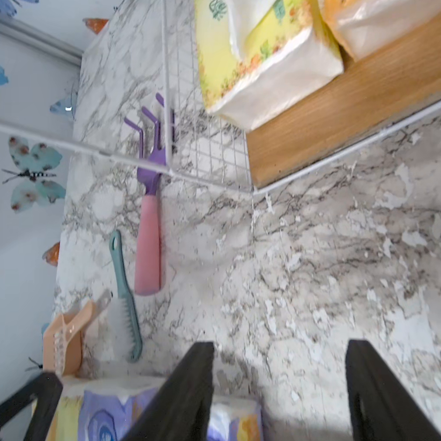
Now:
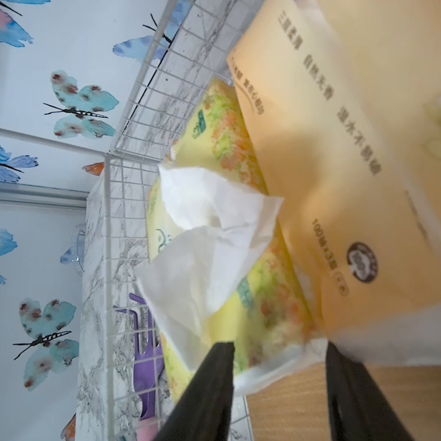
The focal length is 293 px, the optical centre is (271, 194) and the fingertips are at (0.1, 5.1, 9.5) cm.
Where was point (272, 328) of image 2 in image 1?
[293, 22]
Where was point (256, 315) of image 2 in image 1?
[285, 18]
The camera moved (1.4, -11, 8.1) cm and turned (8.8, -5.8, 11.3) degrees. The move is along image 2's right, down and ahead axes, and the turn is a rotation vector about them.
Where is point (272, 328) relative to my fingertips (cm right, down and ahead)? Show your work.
In image 1: (293, 22)
Lens distortion: small, but non-square pixels can throw off triangulation
Depth ≈ 9.6 cm
Right of the camera ≈ 0.0 cm
Down from the camera ≈ 4.1 cm
From the fingertips = (right, down, depth) - fingertips = (0.0, 4.1, 9.6) - (0.1, 5.1, 9.5) = (-0.1, -1.0, 0.1) cm
Between the fingers? maybe
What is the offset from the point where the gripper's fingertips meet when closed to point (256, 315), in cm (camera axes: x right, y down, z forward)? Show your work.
In image 1: (285, 18)
Lens distortion: small, but non-square pixels can throw off triangulation
Depth ≈ 10.1 cm
Right of the camera ≈ -0.5 cm
Down from the camera ≈ 3.9 cm
From the fingertips = (right, down, depth) - fingertips = (-0.5, 3.9, 10.1) - (0.1, 5.1, 9.5) = (-0.6, -1.2, 0.6) cm
Between the fingers? maybe
